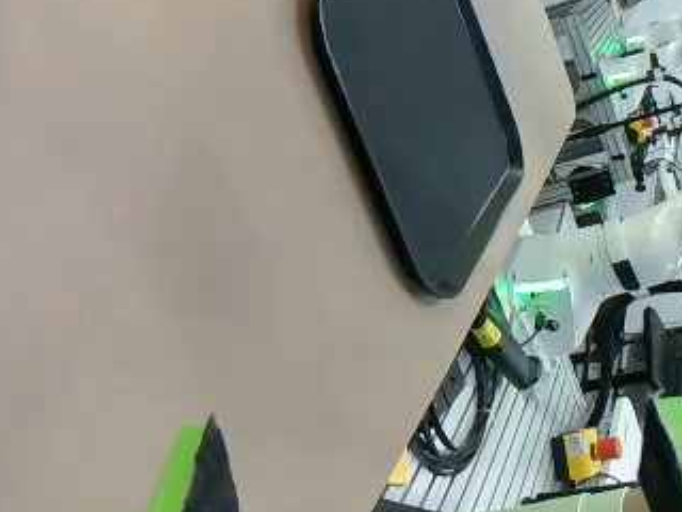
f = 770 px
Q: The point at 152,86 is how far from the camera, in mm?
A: 374
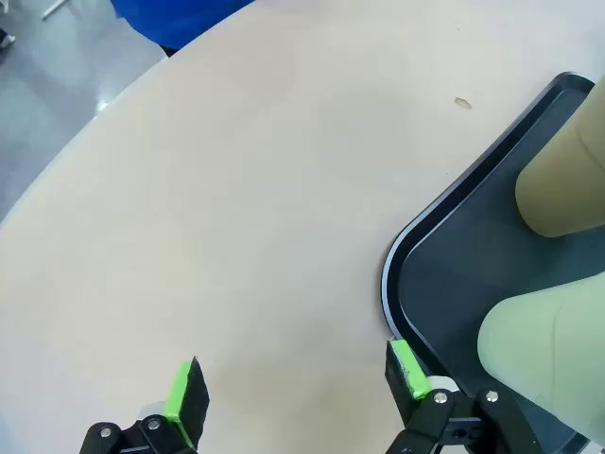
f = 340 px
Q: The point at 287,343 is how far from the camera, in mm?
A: 232
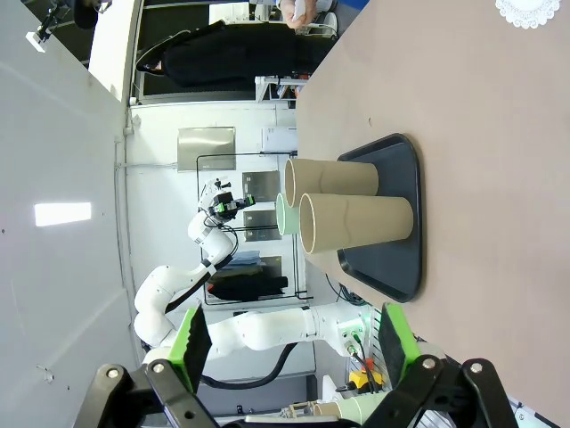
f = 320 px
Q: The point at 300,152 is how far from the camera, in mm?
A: 1128
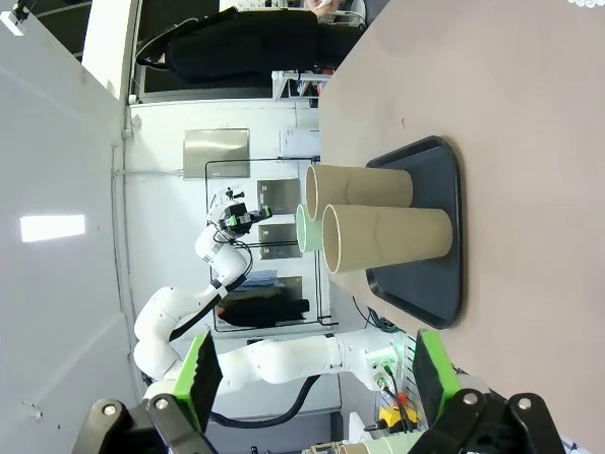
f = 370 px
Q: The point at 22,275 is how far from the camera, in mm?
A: 1881
